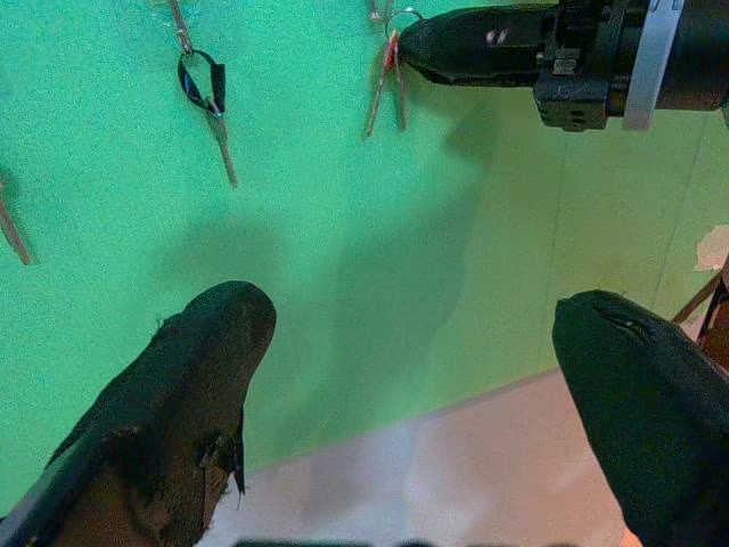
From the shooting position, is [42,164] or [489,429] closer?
[42,164]

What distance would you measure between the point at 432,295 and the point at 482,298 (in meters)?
0.04

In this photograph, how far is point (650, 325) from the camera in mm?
77

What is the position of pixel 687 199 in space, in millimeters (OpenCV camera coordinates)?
(239, -55, 346)

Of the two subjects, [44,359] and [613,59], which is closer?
[613,59]

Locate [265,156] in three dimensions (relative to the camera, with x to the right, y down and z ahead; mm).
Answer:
(-50, -57, 227)

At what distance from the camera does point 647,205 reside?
0.33 metres

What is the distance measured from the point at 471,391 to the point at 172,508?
32.5 centimetres

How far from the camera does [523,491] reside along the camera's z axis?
0.47m

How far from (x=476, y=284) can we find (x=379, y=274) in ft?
0.24

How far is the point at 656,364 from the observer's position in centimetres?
7.0

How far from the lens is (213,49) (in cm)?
19.8

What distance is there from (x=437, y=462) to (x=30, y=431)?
0.966 ft

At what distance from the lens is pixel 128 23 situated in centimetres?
18.6

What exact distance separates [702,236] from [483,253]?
0.691 feet

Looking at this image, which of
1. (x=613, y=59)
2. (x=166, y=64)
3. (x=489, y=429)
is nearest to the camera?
(x=613, y=59)

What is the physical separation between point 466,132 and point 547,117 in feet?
0.27

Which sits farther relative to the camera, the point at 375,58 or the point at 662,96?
the point at 375,58

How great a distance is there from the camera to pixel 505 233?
297 millimetres

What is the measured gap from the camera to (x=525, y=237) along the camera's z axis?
305 mm

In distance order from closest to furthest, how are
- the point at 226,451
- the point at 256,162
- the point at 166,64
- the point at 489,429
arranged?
the point at 226,451 < the point at 166,64 < the point at 256,162 < the point at 489,429

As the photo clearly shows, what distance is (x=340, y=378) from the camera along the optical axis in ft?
1.02

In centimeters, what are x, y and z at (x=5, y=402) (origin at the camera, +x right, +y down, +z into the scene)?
(-19.3, 6.9, 24.3)
